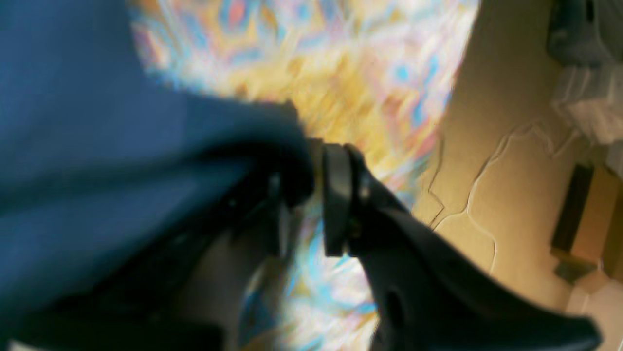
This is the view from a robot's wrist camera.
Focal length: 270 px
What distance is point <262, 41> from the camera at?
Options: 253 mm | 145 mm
145 mm
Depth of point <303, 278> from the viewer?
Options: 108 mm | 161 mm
161 mm
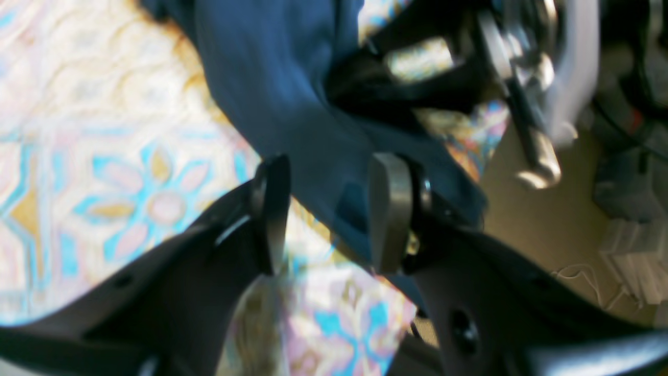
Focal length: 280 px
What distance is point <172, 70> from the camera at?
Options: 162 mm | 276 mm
162 mm
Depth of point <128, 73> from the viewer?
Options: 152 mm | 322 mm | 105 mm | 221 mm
152 mm
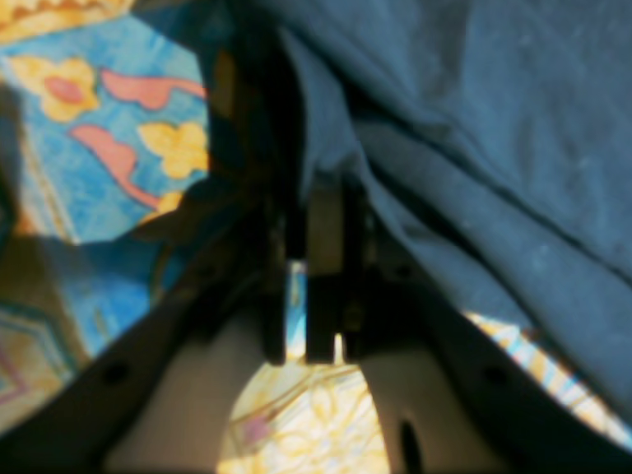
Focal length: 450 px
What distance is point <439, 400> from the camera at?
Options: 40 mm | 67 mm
67 mm
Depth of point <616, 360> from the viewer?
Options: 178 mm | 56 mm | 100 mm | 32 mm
178 mm
